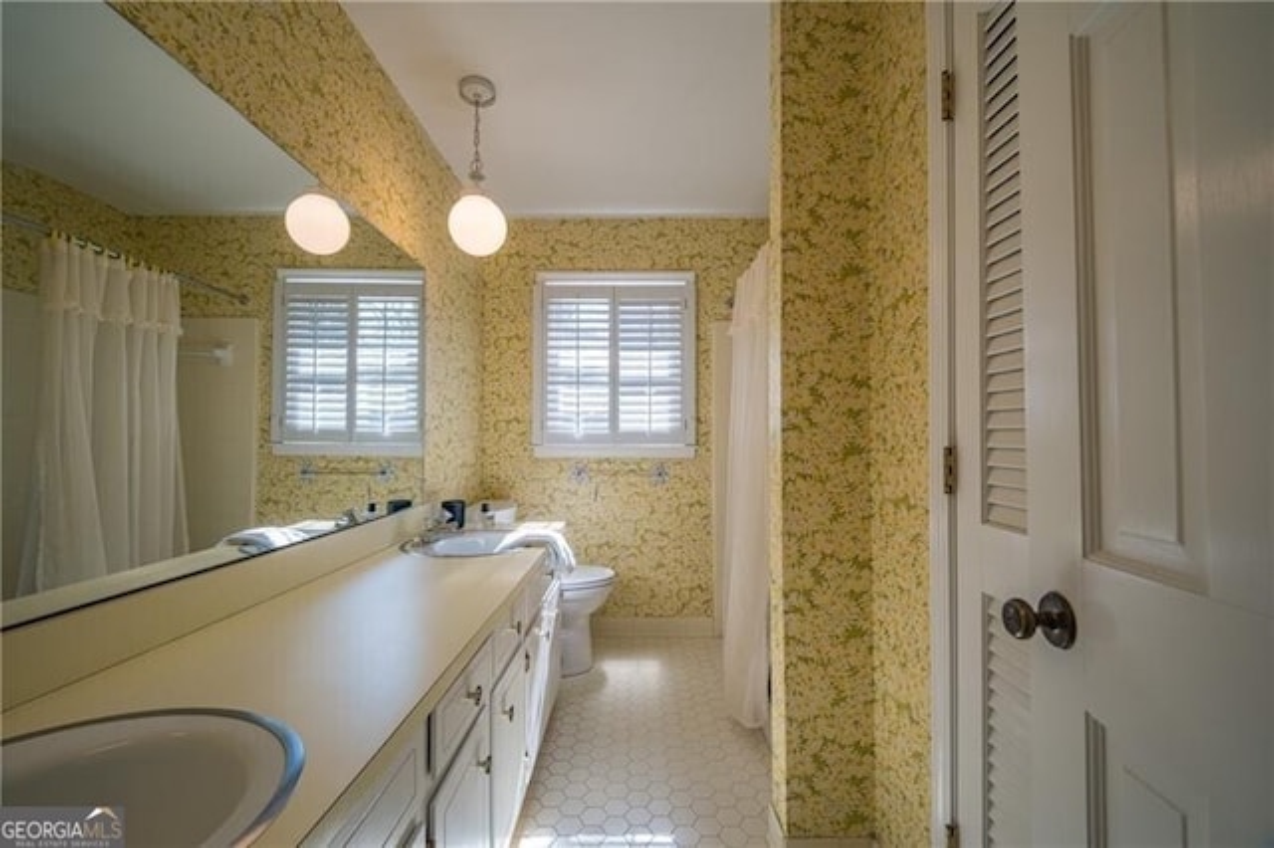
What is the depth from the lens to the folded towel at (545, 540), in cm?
190.0
